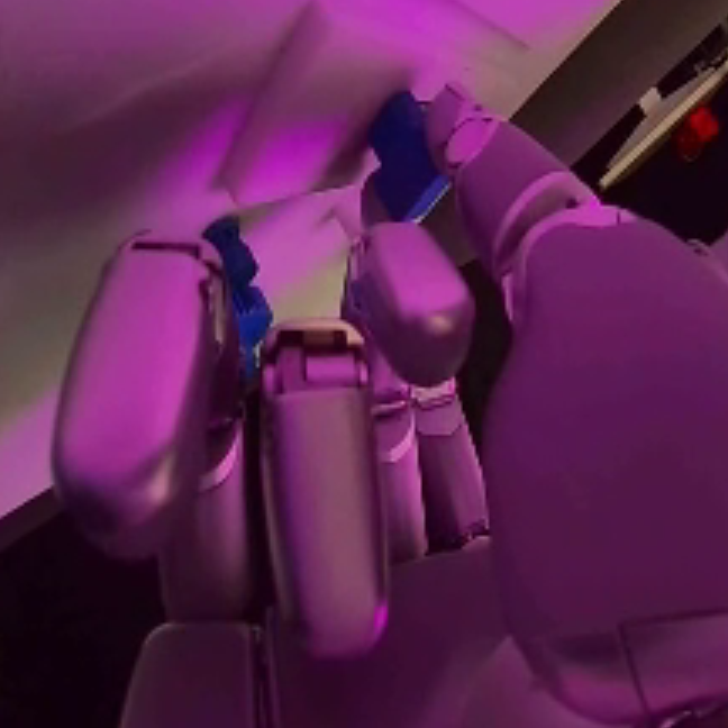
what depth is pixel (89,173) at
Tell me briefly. In camera coordinates, pixel (89,173) has a depth of 8.5 centimetres.
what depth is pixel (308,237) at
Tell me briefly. In camera coordinates, pixel (308,237) has a depth of 18.8 centimetres.
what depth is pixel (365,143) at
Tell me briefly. In camera coordinates, pixel (365,143) has a depth of 13.5 centimetres.
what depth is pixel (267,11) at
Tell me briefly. In camera coordinates, pixel (267,11) has a depth of 8.0 centimetres.
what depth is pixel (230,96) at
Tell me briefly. In camera coordinates, pixel (230,96) has a depth of 9.4 centimetres.
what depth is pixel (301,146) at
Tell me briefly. In camera coordinates, pixel (301,146) has a depth of 11.5 centimetres.
